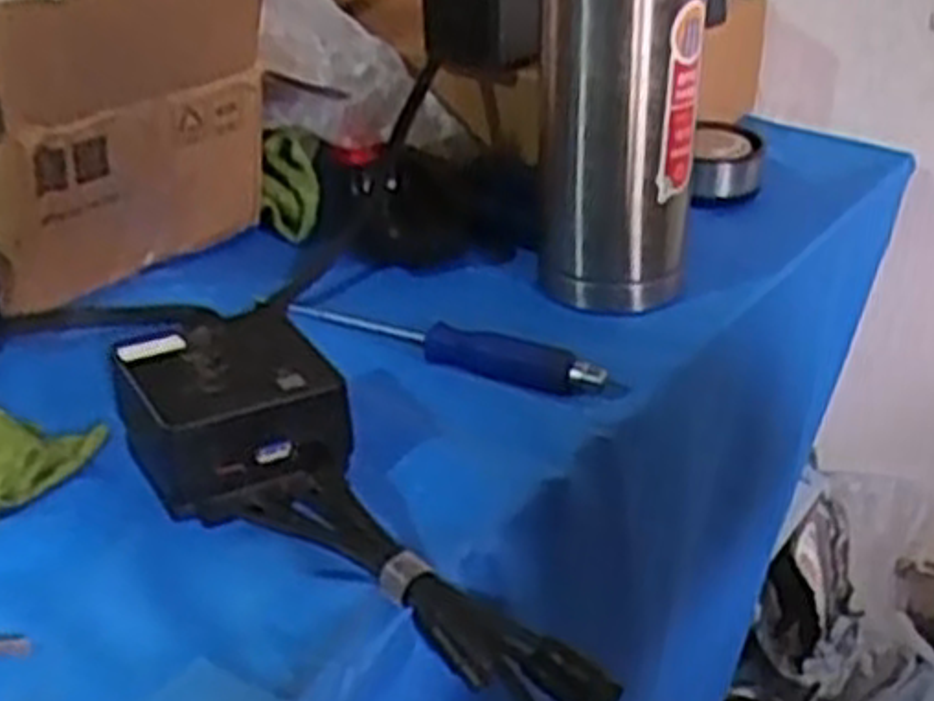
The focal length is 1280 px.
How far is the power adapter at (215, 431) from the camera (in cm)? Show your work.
Endpoints: (128, 444), (347, 388)
Physical size: about 9.2 cm
Size in the image = sqrt((347 - 128)^2 + (444 - 388)^2) = 226 px
Depth = focal length * physical size / size in the image = 1280 * 9.2 / 226 = 52.1 cm
